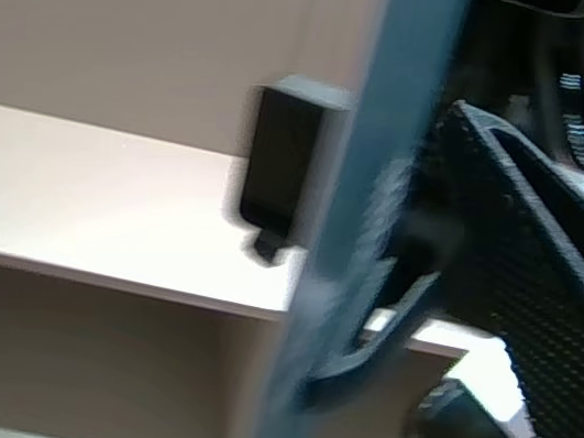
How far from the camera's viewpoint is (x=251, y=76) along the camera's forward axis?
4.341ft

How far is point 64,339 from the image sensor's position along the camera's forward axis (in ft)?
4.117

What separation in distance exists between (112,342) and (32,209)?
398mm

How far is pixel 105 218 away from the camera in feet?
3.442

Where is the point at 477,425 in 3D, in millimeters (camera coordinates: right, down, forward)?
(100, 115, 439)

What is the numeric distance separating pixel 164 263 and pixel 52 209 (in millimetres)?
186

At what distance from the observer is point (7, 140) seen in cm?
113.9

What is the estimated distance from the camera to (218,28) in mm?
1267

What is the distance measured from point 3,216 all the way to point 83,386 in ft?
1.221

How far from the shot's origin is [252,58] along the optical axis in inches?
51.47

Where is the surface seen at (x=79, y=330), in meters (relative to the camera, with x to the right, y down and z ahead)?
(-0.393, 0.209, 1.295)

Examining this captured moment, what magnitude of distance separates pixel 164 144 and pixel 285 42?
0.963 ft

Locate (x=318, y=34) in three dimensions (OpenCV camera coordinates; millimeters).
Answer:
(44, -332, 1309)

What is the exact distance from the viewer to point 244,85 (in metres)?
1.329

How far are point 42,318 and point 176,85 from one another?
497mm

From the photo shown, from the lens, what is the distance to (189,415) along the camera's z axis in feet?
4.039

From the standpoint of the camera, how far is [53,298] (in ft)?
4.370

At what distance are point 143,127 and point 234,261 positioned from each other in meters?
0.403
